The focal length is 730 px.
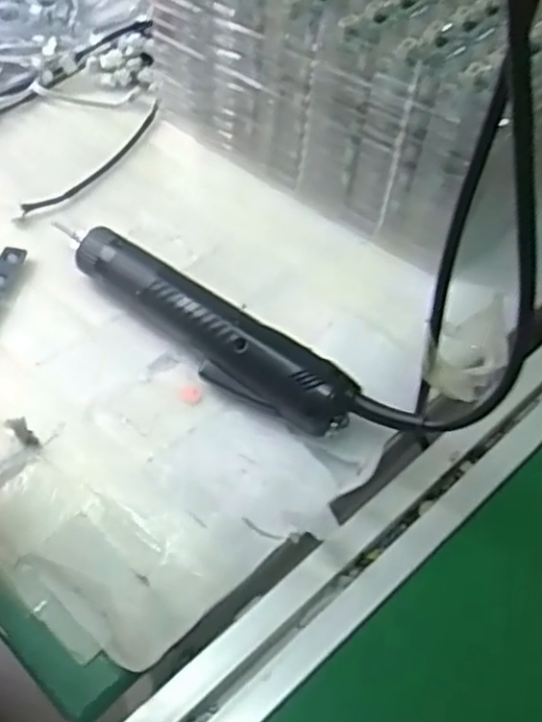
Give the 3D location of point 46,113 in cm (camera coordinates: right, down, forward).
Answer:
(-18.4, -20.2, 58.6)

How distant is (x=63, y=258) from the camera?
1.561ft

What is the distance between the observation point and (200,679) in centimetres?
32.3

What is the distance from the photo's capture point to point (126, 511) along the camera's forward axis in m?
0.363

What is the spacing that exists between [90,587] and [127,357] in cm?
14.6

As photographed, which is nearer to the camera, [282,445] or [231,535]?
[231,535]

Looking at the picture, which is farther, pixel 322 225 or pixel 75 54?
pixel 75 54

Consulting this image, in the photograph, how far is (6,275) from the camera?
1.523 feet

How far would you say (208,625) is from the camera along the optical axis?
33.2 cm

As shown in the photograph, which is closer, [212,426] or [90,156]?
[212,426]

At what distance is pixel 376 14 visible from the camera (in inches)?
19.19

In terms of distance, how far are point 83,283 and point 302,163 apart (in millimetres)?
182

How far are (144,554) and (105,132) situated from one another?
0.370 metres

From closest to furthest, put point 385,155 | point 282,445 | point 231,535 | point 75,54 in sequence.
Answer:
1. point 231,535
2. point 282,445
3. point 385,155
4. point 75,54

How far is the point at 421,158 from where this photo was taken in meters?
0.466

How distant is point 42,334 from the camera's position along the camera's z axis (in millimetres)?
436

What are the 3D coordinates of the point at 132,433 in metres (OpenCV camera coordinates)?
(-0.077, 0.041, 0.397)

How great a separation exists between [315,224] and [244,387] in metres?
0.167

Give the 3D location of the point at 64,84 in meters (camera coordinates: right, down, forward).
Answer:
(-0.177, -0.237, 0.617)

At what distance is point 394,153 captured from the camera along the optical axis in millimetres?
475

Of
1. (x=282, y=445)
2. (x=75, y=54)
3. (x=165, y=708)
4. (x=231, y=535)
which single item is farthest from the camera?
(x=75, y=54)

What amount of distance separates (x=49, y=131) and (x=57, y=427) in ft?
0.920

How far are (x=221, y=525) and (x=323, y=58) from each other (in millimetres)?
302
